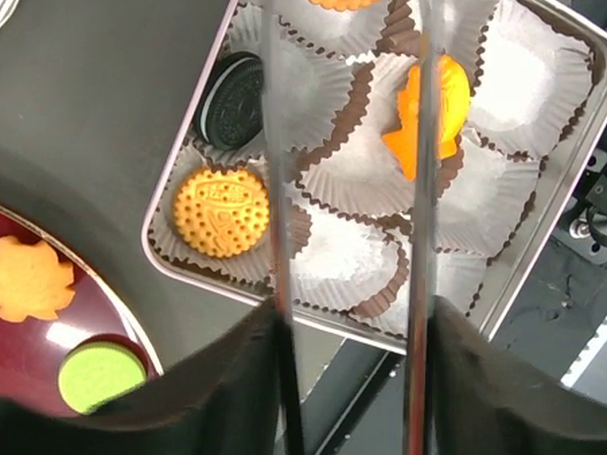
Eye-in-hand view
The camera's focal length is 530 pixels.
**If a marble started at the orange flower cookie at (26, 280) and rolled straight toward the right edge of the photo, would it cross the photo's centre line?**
Yes.

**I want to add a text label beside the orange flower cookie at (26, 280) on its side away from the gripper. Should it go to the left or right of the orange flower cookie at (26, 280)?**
Left.

